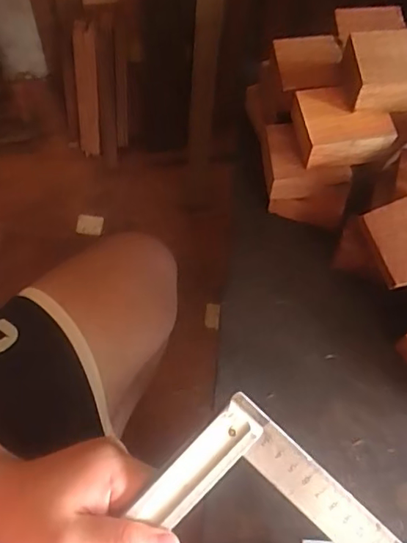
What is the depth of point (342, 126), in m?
0.39
